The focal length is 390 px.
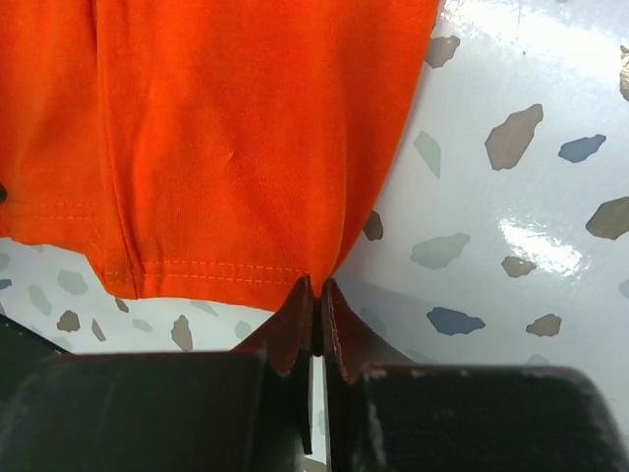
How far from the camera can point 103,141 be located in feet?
0.482

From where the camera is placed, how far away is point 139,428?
3.0cm

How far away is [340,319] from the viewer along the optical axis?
0.101m

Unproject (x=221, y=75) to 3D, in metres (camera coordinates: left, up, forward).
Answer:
(0.034, 0.056, 0.130)

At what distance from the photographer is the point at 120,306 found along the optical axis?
191mm

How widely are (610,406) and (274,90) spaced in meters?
0.160

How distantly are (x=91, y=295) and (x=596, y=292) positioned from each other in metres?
0.218

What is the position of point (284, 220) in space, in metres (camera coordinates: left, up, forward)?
(0.014, 0.008, 0.142)

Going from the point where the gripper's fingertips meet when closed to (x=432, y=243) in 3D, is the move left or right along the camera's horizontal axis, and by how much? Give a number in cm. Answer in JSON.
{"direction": "right", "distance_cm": 4.0}

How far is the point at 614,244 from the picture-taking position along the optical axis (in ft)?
0.384

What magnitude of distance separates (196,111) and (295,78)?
3.7 centimetres

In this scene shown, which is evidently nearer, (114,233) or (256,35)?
(256,35)

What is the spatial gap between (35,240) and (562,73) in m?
0.218

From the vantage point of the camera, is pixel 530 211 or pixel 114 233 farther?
pixel 114 233

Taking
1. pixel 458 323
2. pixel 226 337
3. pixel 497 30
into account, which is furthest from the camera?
pixel 226 337

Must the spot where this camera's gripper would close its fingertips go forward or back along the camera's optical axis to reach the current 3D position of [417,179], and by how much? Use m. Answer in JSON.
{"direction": "back", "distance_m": 0.021}

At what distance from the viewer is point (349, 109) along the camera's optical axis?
123 millimetres

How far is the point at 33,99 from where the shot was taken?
153mm

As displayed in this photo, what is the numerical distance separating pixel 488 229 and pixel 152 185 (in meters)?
0.123

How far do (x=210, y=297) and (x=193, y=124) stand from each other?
69mm

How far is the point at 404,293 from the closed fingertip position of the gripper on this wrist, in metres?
0.032

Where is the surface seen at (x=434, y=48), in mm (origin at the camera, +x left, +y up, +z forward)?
(-33, 57, 113)

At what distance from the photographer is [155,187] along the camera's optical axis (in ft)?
0.484

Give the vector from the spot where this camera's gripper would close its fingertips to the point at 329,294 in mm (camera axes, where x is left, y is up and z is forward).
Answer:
(-4, 1, -27)

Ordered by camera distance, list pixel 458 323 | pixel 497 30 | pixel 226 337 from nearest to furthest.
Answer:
pixel 497 30 < pixel 458 323 < pixel 226 337

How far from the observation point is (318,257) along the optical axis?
14.0 cm

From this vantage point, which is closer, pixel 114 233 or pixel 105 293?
pixel 114 233
